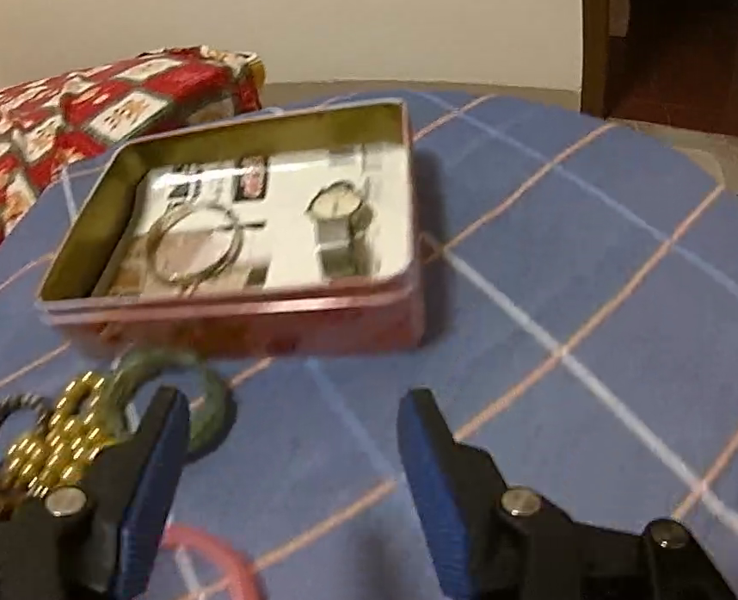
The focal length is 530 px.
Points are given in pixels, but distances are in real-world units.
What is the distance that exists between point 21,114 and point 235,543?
2.202 ft

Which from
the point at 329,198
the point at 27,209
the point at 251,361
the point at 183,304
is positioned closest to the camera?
the point at 183,304

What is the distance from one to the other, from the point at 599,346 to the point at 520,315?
0.042m

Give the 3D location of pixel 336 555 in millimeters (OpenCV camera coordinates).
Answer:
(-9, 98, 186)

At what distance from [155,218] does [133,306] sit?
0.126 m

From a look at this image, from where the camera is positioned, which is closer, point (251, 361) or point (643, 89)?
point (251, 361)

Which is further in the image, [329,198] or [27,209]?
[27,209]

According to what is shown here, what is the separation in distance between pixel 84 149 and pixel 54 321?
29.7 centimetres

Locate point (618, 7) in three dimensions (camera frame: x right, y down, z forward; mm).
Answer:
(968, -1039, 1574)

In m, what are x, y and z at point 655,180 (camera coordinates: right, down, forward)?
(0.175, -0.067, 0.278)

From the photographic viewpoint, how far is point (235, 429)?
0.232m

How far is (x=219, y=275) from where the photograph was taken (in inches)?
11.65

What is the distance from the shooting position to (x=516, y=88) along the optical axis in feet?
4.484

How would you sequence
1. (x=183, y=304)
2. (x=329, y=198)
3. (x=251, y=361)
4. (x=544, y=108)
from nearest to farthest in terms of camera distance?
1. (x=183, y=304)
2. (x=251, y=361)
3. (x=329, y=198)
4. (x=544, y=108)

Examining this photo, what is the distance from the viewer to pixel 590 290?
24.4cm

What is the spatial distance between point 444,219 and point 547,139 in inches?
3.81

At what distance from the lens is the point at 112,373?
10.18 inches

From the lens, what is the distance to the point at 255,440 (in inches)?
8.92

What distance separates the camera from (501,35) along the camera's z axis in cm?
125.4

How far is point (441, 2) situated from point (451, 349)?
1274 mm

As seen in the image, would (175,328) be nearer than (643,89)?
Yes

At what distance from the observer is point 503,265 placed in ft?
0.879

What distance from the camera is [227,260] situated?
302mm
